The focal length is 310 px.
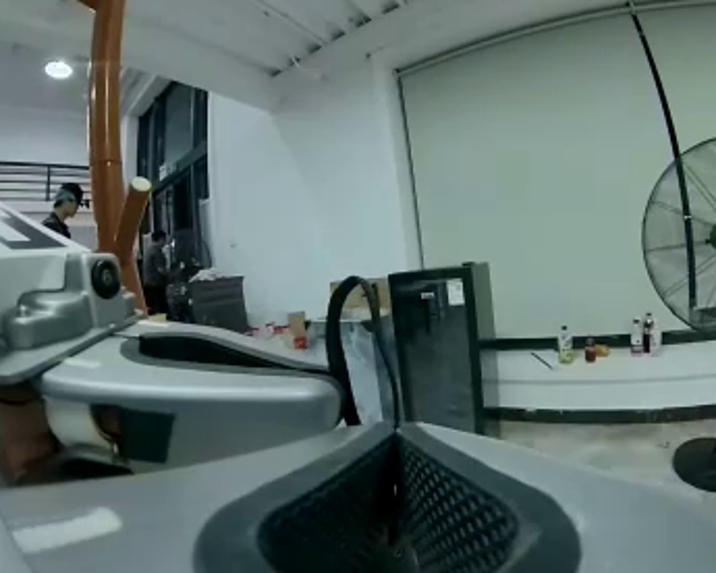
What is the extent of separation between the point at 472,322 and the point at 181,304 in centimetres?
210.1

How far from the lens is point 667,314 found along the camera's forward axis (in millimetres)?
1259

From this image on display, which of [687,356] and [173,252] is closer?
[687,356]

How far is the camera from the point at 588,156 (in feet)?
4.649

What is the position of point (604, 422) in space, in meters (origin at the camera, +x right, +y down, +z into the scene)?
(1.353, 0.778, 1.365)

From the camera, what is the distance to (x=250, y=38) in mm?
1905

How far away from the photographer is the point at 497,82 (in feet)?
5.424

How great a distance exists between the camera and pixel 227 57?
204.6 cm

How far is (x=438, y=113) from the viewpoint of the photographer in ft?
6.275

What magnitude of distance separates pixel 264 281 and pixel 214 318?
0.596 m

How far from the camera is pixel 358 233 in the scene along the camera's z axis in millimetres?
2180

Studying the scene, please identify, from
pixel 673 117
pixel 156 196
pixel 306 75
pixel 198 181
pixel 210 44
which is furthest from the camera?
pixel 156 196

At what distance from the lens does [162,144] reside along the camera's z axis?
4.486 metres

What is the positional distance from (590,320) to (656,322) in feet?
1.237

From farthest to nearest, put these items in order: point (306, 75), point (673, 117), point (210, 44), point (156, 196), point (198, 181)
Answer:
point (156, 196) → point (198, 181) → point (306, 75) → point (210, 44) → point (673, 117)

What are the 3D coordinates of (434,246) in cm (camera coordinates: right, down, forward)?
(51.2, -27.3, 205.4)

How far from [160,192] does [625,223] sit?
5719mm

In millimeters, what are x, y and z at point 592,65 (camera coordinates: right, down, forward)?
(1333, -1304, 1298)

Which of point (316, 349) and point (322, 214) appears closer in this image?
point (316, 349)

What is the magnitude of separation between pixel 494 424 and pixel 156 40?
308.7 cm

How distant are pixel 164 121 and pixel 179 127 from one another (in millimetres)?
684

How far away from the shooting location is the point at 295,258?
2.555 m

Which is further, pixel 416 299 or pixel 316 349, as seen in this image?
pixel 316 349
